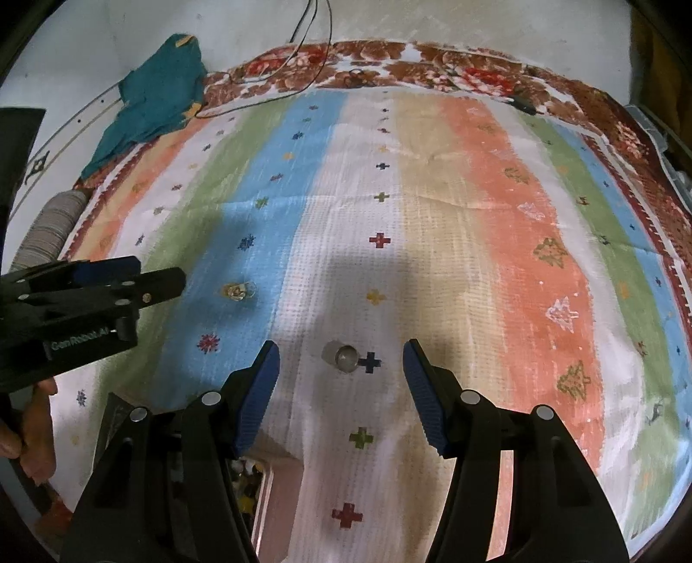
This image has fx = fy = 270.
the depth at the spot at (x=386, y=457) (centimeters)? About 15.2 cm from the camera.
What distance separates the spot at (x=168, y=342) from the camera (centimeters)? Close to 21.3 cm.
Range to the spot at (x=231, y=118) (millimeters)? I'd say 482 mm.
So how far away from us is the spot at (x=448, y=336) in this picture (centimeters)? 19.6 cm.
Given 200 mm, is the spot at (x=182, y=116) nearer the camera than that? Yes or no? No
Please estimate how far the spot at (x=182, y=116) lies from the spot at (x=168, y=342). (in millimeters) Looks like 700 mm.
